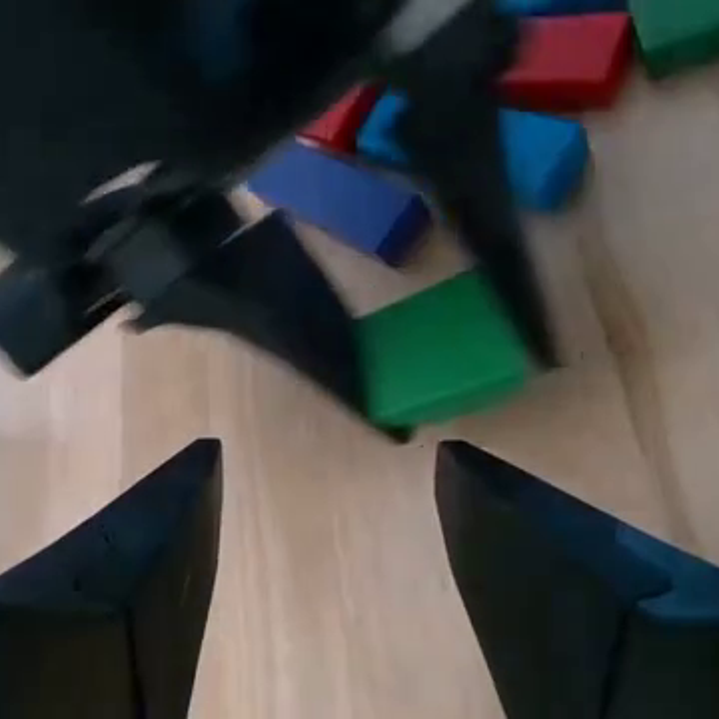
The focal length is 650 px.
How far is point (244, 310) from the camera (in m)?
0.158
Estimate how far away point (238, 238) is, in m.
0.167
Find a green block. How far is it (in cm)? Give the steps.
Location: (444, 350)
Edges: (368, 387), (510, 323)
Size in pixels = sqrt((510 - 368)**2 + (387 - 323)**2) = 156 px
True size ~ 3.9 cm
Distance from the camera = focal length * true size / size in pixels = 650 * 3.9 / 156 = 16.2 cm
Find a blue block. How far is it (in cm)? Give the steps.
Location: (332, 192)
Edges: (324, 228), (354, 167)
Size in pixels = sqrt((354 - 324)**2 + (228 - 167)**2) = 68 px
True size ~ 2.5 cm
Distance from the camera = focal length * true size / size in pixels = 650 * 2.5 / 68 = 23.9 cm
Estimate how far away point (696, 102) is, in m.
0.188
